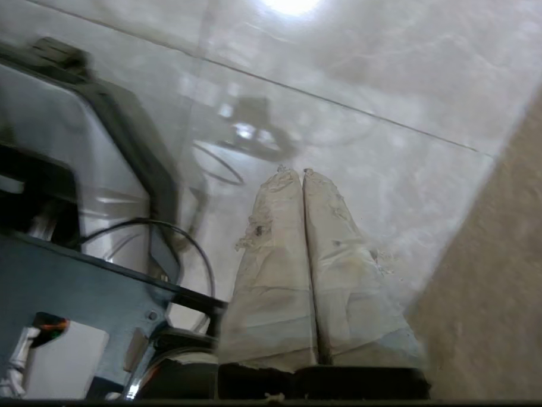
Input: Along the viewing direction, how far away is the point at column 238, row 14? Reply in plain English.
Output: The camera is 22.9 inches from the point at column 238, row 14.
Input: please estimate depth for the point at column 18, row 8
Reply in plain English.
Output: Depth: 23.0 inches.
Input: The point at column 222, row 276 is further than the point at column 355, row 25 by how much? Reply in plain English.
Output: About 7.4 inches.
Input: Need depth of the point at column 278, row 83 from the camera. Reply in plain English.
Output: Looks like 24.5 inches.
